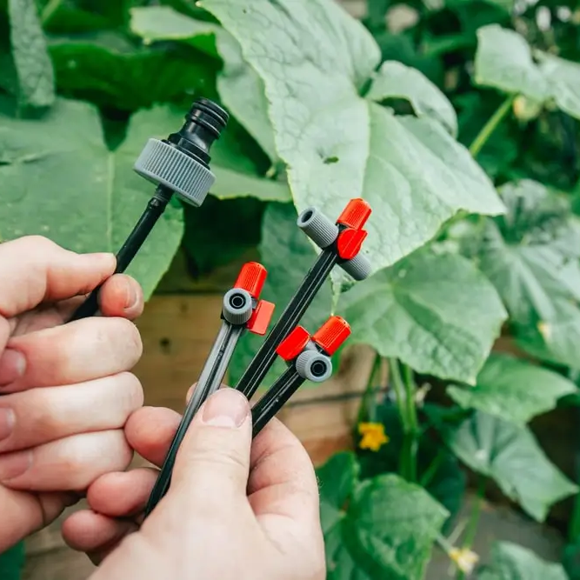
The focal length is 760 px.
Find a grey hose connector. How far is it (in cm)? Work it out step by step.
Location: (175, 171)
Opposite edges: (142, 151), (207, 190)
Span in pixels = √((207 − 142)² + (190 − 151)²) = 76 px
Actual span ≈ 2.7 cm
Depth = focal length × actual span ÷ span in pixels = 760 × 2.7 ÷ 76 = 27.0 cm
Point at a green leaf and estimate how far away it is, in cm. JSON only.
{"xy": [561, 85], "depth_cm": 50.2}
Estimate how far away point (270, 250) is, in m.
0.424
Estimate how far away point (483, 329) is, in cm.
44.0
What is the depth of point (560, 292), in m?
0.571
